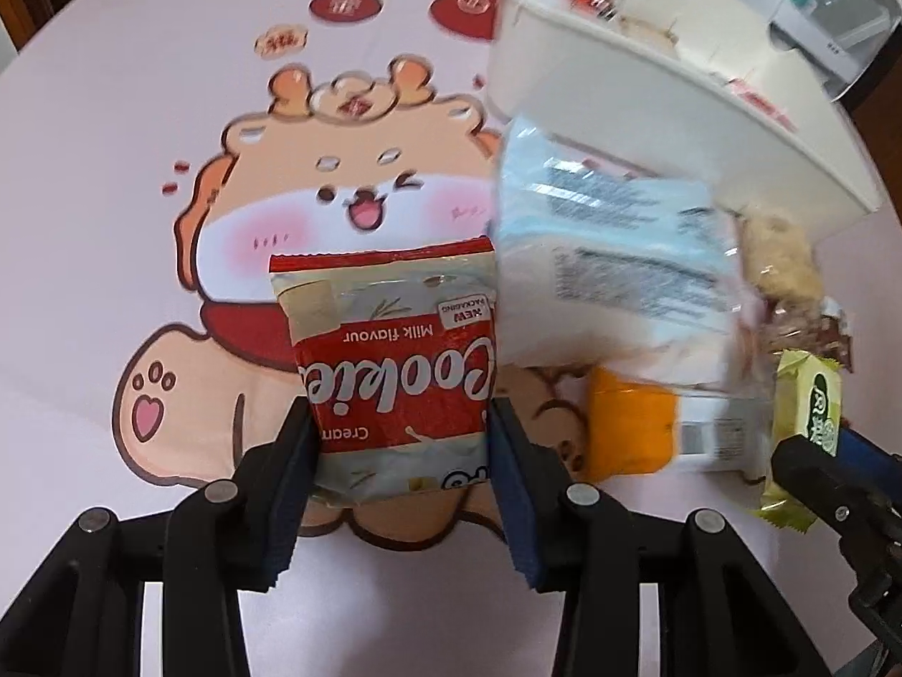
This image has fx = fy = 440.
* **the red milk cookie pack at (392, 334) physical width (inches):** 1.8
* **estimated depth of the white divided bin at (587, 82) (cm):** 19.0
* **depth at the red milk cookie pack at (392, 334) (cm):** 10.0
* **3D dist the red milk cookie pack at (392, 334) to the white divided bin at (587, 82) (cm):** 17.8
